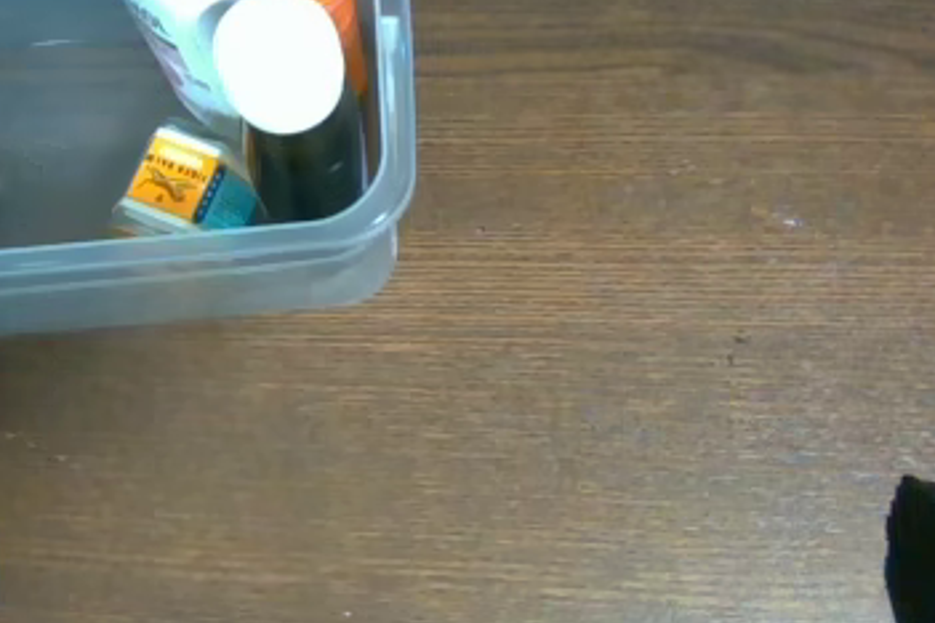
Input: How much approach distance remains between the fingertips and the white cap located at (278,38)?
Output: 5.3 inches
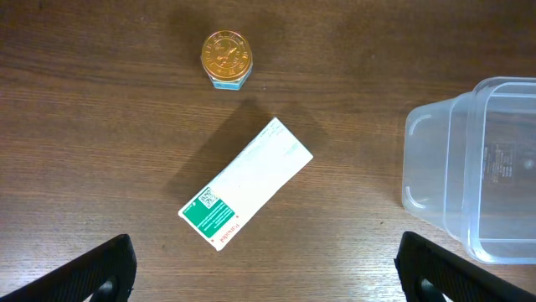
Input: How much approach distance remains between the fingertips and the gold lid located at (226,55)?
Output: 6.1 inches
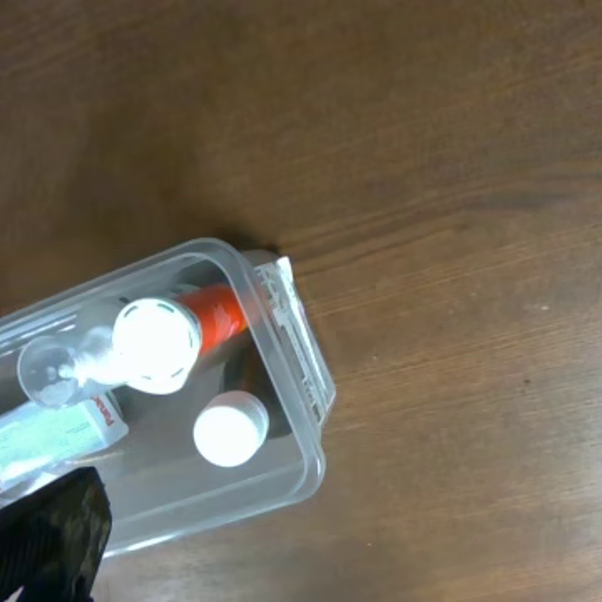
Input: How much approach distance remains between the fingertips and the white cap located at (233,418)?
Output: 4.9 inches
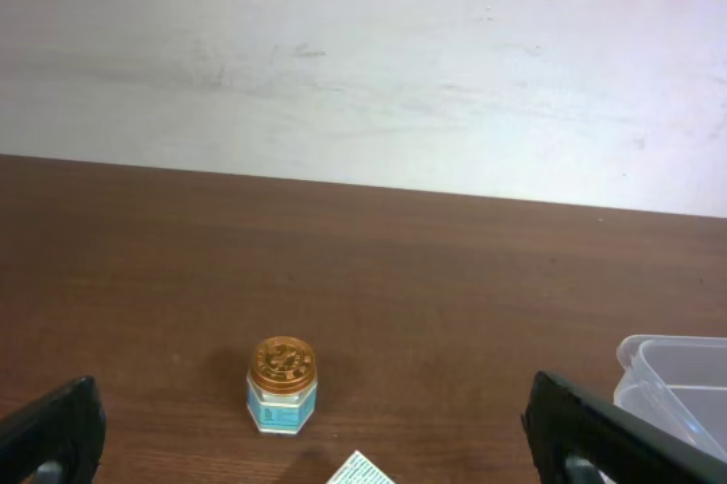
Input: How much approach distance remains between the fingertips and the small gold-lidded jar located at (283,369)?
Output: 5.1 inches
